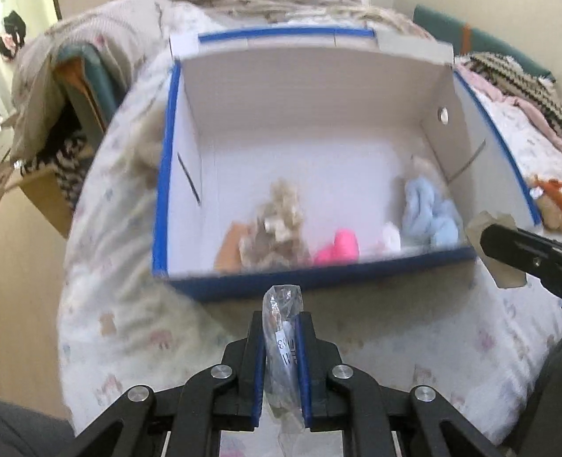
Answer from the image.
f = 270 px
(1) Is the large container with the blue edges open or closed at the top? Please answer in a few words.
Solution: Open at the top
(2) Between the surface at column 375, row 87 and the spot near column 120, row 309, what's the distance? Tell me briefly.
Solution: approx 39.3 cm
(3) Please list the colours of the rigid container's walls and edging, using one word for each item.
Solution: White, blue
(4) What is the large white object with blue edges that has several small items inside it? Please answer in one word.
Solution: Box
